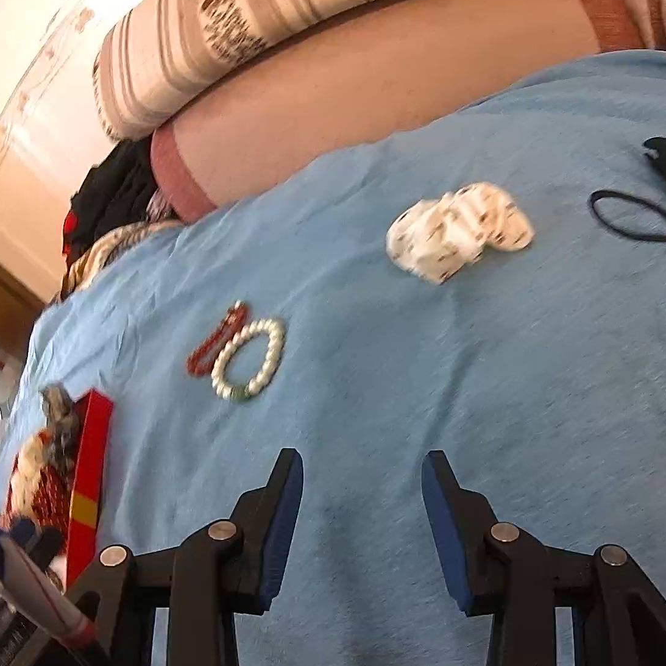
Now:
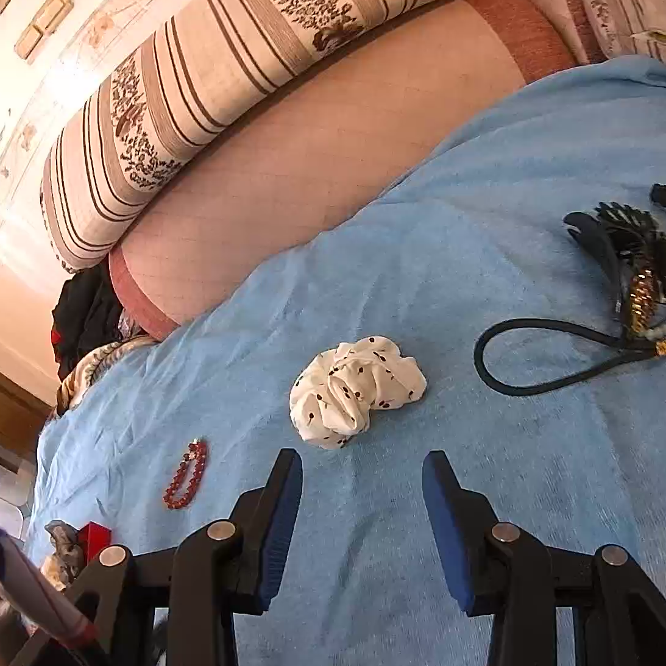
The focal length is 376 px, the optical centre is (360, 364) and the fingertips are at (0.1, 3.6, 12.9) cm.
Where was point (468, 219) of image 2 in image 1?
[556, 130]
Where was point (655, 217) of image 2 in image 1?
out of view
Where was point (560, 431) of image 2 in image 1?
[657, 281]
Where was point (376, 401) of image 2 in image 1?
[493, 233]
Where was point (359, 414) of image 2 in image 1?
[480, 239]
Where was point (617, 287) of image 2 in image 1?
out of view
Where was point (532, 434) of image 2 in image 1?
[631, 284]
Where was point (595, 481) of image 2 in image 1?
out of view
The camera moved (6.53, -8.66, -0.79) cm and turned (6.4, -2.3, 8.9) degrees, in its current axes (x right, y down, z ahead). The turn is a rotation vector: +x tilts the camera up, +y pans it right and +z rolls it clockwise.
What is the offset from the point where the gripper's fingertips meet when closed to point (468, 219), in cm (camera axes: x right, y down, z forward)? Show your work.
Match in image 1: (556, 130)
Lens distortion: too large to triangulate
Depth by eye: about 28.1 cm
Right of the camera: about 8.8 cm
Down from the camera: about -11.8 cm
Offset = (right, down, depth) - fingertips = (8.8, -11.8, 28.1) - (0.1, 3.6, 12.9) = (8.7, -15.4, 15.2) cm
Is that point where the fingertips would close? no
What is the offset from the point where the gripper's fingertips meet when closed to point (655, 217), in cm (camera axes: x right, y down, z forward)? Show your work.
Match in image 1: out of view, so can't triangulate
Depth by eye: about 16.8 cm
Right of the camera: about 18.6 cm
Down from the camera: about -9.3 cm
Offset = (right, down, depth) - fingertips = (18.6, -9.3, 16.8) - (0.1, 3.6, 12.9) = (18.5, -12.9, 3.9) cm
Is that point where the fingertips would close? no
